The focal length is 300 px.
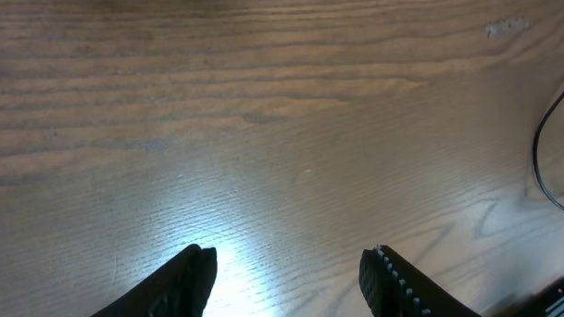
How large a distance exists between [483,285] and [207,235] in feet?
1.332

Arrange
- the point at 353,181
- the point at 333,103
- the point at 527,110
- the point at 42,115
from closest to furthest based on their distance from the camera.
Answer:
the point at 42,115 → the point at 333,103 → the point at 353,181 → the point at 527,110

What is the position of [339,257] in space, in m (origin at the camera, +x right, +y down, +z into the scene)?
(0.060, 0.103, 0.314)

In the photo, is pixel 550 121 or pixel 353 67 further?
pixel 550 121

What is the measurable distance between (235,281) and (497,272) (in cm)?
39.4

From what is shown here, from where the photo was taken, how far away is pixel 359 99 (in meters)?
0.293

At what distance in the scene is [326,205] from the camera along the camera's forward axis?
0.298 meters

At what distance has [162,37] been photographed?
22.1 cm

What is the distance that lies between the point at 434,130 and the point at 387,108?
0.074 m

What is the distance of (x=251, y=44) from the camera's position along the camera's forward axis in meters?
0.245

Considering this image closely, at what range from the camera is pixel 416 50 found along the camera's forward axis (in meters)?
0.309

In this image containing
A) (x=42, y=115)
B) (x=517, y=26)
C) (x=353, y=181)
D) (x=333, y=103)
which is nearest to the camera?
(x=42, y=115)

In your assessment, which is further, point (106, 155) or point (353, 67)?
point (353, 67)

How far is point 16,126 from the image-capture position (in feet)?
0.650

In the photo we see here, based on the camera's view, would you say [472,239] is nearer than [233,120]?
No

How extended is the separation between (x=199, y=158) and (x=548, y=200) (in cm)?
52.6

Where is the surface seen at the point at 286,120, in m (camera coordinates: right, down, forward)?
(0.004, -0.034, 0.268)

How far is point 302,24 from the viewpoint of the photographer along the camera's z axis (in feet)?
0.849

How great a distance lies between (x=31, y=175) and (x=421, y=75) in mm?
353

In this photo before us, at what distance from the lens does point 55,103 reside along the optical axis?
0.204 metres

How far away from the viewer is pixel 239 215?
266mm

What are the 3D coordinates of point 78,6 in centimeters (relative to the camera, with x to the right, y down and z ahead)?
(-13.5, -10.0, 19.9)

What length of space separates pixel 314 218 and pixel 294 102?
11.4cm
